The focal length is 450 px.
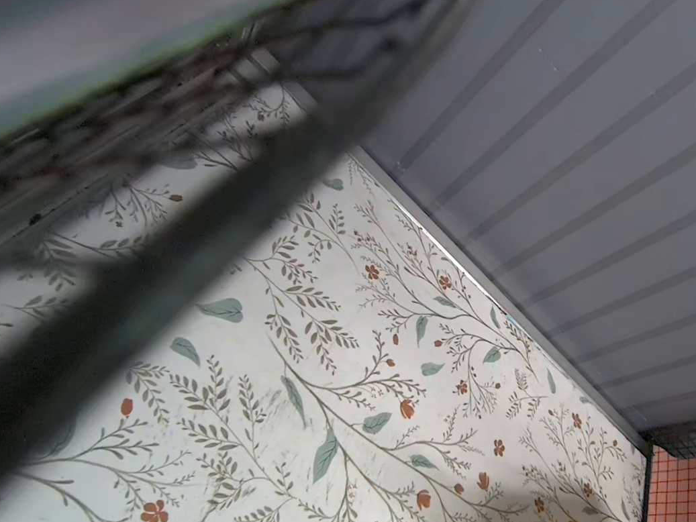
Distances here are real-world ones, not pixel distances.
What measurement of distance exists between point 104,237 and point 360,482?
0.25 metres

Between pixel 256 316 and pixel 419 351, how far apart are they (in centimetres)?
15.7

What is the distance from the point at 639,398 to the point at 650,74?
1.331ft

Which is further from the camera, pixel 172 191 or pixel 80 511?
pixel 172 191

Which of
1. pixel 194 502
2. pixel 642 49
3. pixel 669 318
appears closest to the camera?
pixel 194 502

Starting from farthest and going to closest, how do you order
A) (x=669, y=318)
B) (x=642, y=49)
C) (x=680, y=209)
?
1. (x=669, y=318)
2. (x=680, y=209)
3. (x=642, y=49)

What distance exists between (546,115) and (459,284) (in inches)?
7.32

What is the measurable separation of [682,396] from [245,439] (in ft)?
1.76

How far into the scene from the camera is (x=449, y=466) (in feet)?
1.30

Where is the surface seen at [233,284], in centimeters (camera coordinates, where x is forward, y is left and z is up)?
(37.8, 8.5, -1.9)

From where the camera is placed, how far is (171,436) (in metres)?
0.31

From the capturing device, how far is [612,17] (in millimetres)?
341

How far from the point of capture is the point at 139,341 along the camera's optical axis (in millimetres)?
331

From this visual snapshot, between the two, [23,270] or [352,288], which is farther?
[352,288]

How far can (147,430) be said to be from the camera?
0.31 metres

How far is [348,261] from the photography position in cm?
43.8

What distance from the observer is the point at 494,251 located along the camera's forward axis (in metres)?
0.53

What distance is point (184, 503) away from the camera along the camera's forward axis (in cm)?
29.9

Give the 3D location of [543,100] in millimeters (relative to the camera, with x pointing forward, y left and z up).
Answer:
(403, -182, 138)

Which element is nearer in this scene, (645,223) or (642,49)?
(642,49)

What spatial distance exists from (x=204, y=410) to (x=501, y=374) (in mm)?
304

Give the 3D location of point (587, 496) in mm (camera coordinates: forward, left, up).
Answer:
(458, -277, -256)

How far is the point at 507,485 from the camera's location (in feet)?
1.36
